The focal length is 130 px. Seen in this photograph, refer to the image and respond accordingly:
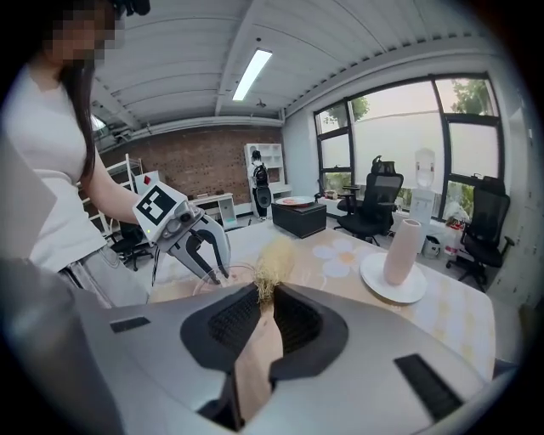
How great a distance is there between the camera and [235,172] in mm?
3125

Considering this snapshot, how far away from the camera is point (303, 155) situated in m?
2.929

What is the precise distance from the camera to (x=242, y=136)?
2927 mm

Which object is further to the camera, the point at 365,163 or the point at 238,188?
the point at 238,188

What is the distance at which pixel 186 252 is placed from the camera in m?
0.191

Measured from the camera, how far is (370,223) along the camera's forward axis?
124.1 cm

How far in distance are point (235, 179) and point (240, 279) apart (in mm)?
3287

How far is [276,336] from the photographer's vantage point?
0.151 metres

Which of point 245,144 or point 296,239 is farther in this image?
point 245,144

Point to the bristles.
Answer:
[274, 262]

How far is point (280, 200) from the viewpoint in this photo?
1.694ft

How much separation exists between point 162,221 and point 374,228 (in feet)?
5.307

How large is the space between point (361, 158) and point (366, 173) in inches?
12.30

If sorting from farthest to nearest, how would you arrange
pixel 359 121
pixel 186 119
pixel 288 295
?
pixel 186 119, pixel 359 121, pixel 288 295

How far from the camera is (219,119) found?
7.700 ft

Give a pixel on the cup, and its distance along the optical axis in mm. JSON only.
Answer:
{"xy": [220, 277], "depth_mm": 190}

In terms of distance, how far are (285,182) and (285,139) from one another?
4.059 ft

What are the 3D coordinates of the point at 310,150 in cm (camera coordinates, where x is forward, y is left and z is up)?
(271.6, -98.6, 162.7)

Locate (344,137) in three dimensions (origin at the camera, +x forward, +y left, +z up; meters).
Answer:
(2.157, -1.574, 1.718)
